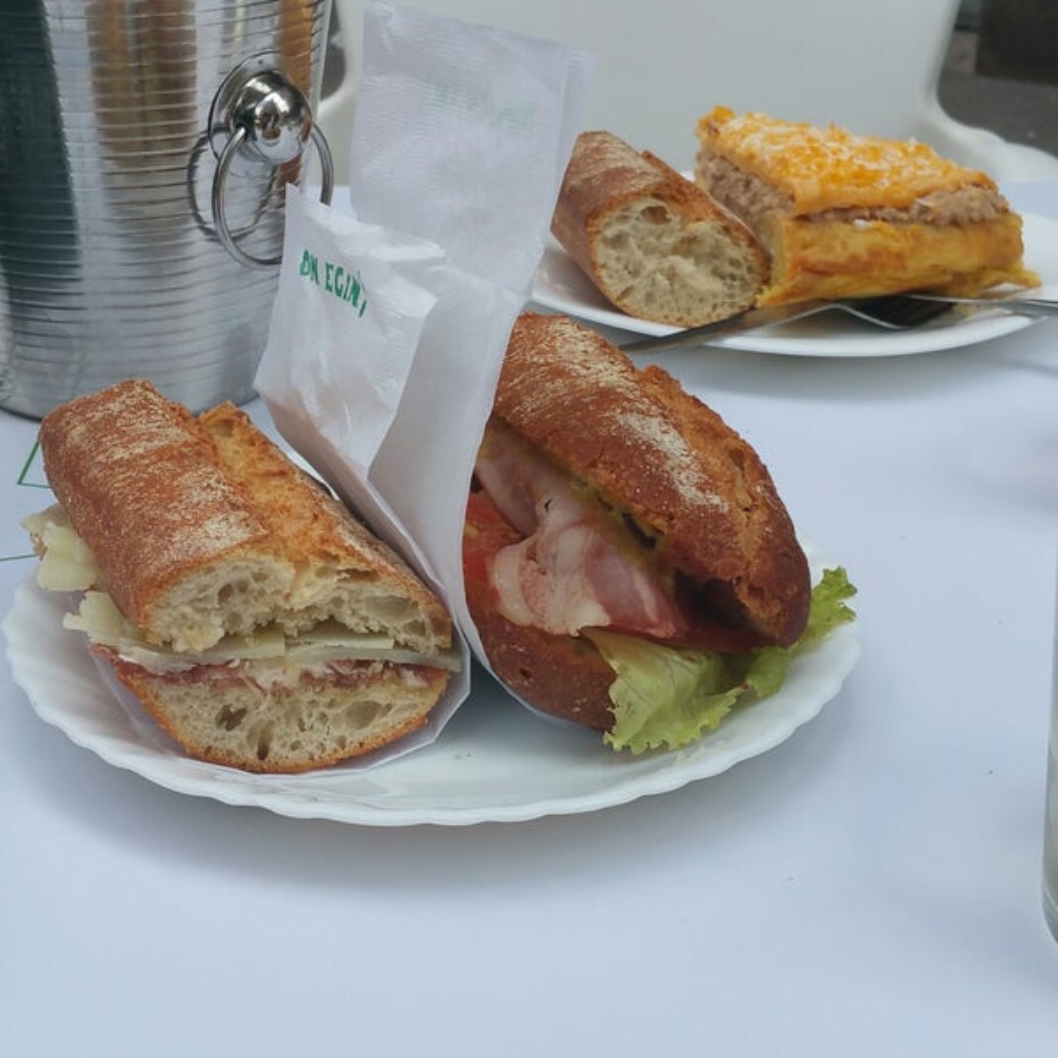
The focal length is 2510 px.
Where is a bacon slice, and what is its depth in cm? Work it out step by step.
Location: (566, 552)
Edge pixels: (480, 454), (662, 639)
Size in pixels = √((662 − 480)² + (639 − 454)²) = 260 px
Real size ≈ 6.5 cm
Distance from the camera = focal length × real size ÷ size in pixels = 2510 × 6.5 ÷ 260 = 62.8 cm
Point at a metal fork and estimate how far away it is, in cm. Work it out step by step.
Location: (850, 305)
Edge pixels: (625, 344), (1051, 302)
Size in pixels = √((1051 − 625)² + (344 − 302)²) = 428 px
Real size ≈ 15.8 cm
Distance from the camera = focal length × real size ÷ size in pixels = 2510 × 15.8 ÷ 428 = 92.7 cm
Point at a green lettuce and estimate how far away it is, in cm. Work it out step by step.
Location: (702, 678)
Edge pixels: (607, 734), (850, 610)
Size in pixels = √((850 − 607)² + (734 − 610)²) = 273 px
Real size ≈ 6.7 cm
Distance from the camera = focal length × real size ÷ size in pixels = 2510 × 6.7 ÷ 273 = 61.6 cm
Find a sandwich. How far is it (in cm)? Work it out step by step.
Location: (630, 549)
Edge pixels: (514, 330), (722, 718)
Size in pixels = √((722 − 514)² + (718 − 330)²) = 440 px
Real size ≈ 11.1 cm
Distance from the camera = focal length × real size ÷ size in pixels = 2510 × 11.1 ÷ 440 = 63.3 cm
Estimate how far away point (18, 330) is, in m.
0.797
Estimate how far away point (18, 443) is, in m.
0.815
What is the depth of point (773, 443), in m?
0.831
